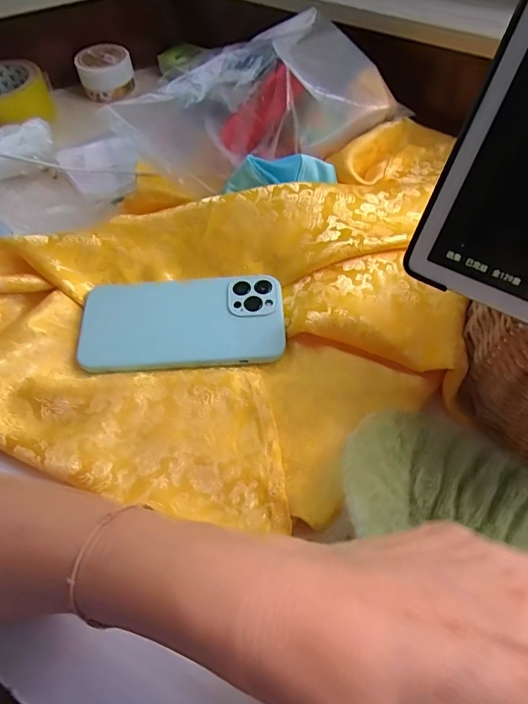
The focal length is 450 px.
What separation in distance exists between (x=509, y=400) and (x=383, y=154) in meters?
0.289

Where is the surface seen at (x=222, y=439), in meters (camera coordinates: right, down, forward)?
(-0.029, 0.061, 0.316)

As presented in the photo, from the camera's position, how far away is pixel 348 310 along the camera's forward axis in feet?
1.134

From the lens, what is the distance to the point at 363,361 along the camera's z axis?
0.338m

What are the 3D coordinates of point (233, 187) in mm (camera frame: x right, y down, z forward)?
(-28, -151, 415)

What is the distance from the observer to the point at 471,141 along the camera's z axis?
0.718 feet

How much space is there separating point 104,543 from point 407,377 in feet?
0.773

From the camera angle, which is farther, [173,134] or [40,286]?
[173,134]

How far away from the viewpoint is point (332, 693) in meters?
0.125

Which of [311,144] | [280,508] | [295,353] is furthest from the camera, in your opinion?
[311,144]

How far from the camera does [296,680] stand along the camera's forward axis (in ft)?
0.420

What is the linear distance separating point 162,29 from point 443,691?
0.766m

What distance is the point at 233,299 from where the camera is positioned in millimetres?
372

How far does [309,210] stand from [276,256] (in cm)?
5.0

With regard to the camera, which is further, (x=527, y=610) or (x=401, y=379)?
(x=401, y=379)

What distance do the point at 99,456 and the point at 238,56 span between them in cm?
35.0

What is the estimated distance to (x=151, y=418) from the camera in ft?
1.052

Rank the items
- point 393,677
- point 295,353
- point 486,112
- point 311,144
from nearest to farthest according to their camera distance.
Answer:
point 393,677, point 486,112, point 295,353, point 311,144

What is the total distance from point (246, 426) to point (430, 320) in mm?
159

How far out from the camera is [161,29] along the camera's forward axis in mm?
628

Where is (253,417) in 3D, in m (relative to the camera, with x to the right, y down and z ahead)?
(-0.008, 0.047, 0.325)

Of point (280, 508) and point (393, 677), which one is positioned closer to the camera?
point (393, 677)

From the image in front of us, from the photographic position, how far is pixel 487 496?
29.0 centimetres
